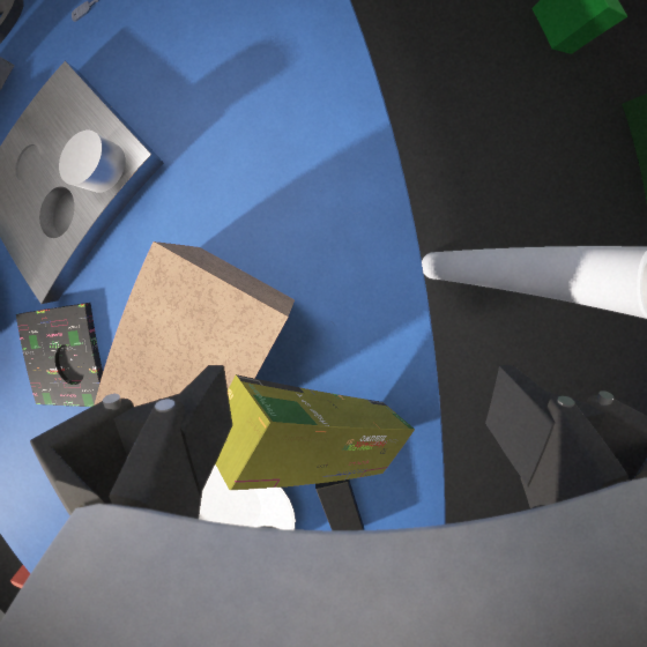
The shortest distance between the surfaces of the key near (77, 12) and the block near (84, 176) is 3.7 inches.
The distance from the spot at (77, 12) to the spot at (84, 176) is 11.4 inches.
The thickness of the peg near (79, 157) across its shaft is 1.7 inches.
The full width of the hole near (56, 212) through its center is 1.9 inches.
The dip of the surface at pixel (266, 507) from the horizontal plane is 26°.
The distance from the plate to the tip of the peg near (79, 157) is 1.4 inches.
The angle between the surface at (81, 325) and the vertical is 88°.
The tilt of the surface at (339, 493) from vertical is 90°.
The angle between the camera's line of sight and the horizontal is 79°.
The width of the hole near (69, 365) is 1.6 inches.
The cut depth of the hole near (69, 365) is 0.3 inches.
